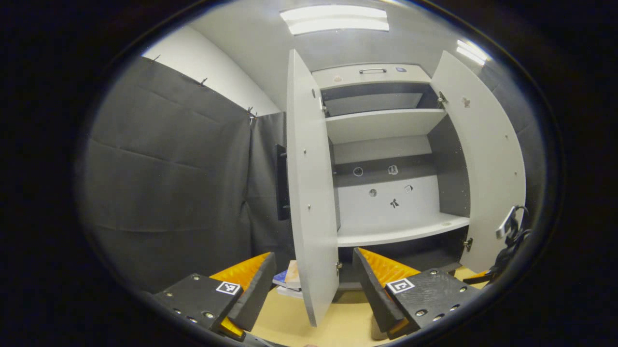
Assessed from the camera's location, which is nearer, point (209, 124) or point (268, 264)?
point (268, 264)

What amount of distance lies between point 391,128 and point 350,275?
71.3cm

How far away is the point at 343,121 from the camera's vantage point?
0.534 meters

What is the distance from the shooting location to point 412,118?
0.470 meters

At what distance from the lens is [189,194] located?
0.762m

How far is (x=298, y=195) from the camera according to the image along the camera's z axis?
0.700ft

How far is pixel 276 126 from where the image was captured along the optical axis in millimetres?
1157

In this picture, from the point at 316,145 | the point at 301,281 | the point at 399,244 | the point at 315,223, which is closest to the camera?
the point at 301,281

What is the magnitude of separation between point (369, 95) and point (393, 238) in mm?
668

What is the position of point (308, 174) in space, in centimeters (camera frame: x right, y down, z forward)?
(0.1, -0.3, 26.6)

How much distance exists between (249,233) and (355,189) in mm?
772

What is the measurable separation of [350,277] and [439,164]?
0.674 metres

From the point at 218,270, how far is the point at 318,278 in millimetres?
965

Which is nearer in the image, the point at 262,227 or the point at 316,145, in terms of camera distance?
the point at 316,145

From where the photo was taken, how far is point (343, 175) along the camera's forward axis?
0.738 metres

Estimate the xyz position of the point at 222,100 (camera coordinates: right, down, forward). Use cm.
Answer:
(-81.3, -82.0, 113.7)

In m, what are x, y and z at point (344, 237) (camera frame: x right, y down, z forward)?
(0.132, 0.253, 0.504)

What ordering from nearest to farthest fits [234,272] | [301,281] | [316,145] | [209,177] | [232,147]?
1. [234,272]
2. [301,281]
3. [316,145]
4. [209,177]
5. [232,147]

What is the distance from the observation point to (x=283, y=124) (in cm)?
115.2

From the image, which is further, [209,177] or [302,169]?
[209,177]

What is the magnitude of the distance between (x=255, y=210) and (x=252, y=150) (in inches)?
20.77

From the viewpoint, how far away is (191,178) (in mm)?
801

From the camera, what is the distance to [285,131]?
44.68 inches
